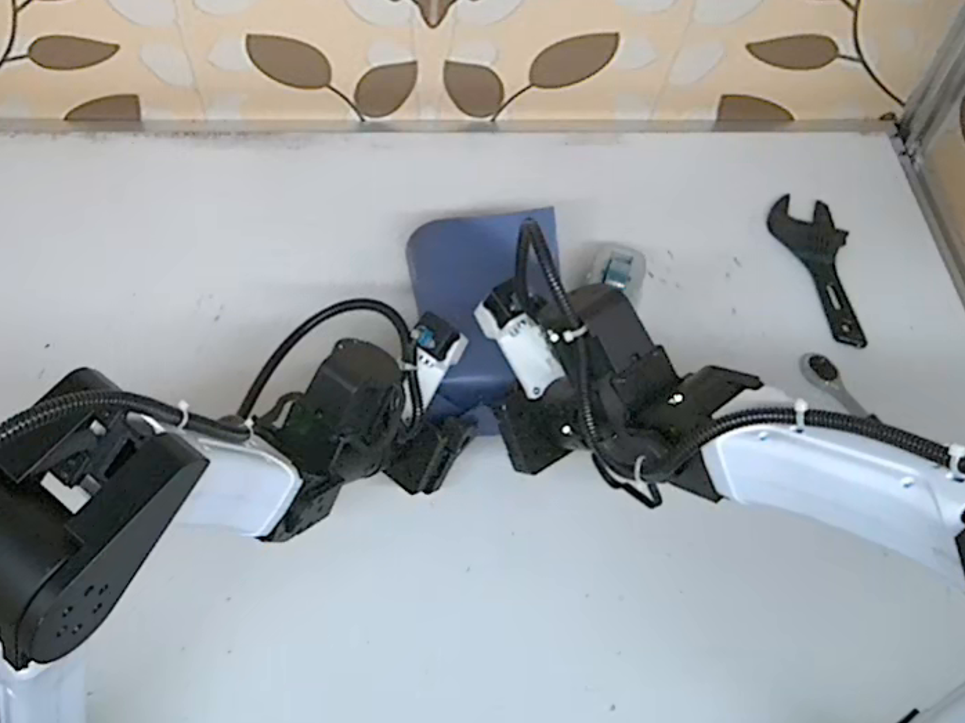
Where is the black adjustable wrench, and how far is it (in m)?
(817, 239), 1.107 m
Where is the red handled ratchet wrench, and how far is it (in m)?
(814, 365), 1.003 m
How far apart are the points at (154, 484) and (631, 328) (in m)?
0.357
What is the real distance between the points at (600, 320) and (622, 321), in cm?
1.9
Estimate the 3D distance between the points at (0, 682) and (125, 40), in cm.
77.7
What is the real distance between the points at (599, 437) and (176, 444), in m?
0.312
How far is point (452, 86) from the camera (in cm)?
122.2
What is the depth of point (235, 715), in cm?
91.3
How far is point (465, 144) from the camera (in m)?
1.219
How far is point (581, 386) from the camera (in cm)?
70.8
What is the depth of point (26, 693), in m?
0.547
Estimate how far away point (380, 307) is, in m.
0.867
